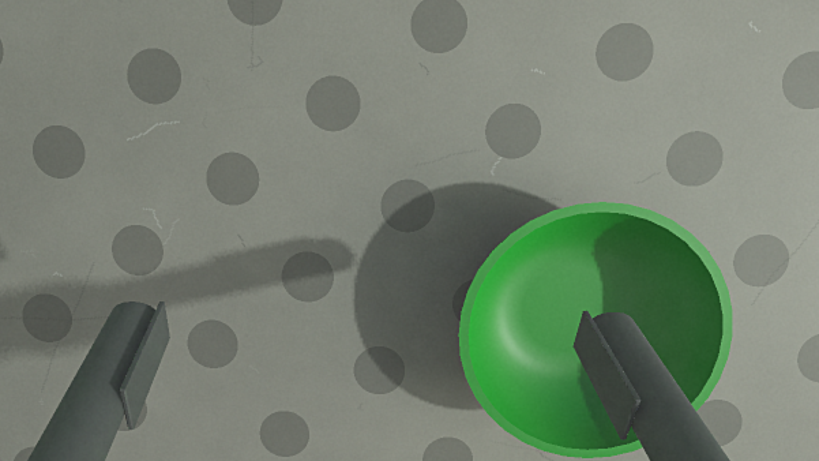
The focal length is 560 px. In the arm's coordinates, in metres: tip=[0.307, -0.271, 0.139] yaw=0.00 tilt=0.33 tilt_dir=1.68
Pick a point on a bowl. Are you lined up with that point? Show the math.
Bowl: at (597, 278)
Going straight down, the gripper lands at: (369, 260)
Offset right in the picture ~ 0.079 m
Offset up in the picture ~ -0.003 m
Picture right, in the arm's axes = (cos(yaw), sin(yaw)) = (cos(0.00), sin(0.00)) = (1.000, 0.000)
Picture up, in the arm's axes = (-sin(yaw), cos(yaw)) = (0.000, 1.000)
Move = offset right * picture right + offset up * picture up = 0.079 * (1.000, 0.000) + (-0.003) * (0.000, 1.000) = (0.079, -0.003) m
New position = tip + move = (0.307, -0.271) + (0.079, -0.003) = (0.386, -0.274) m
Length of the move = sqrt(0.079**2 + (-0.003)**2) = 0.079 m
Lined up (within 0.02 m)? 0.079 >= 0.02, so no
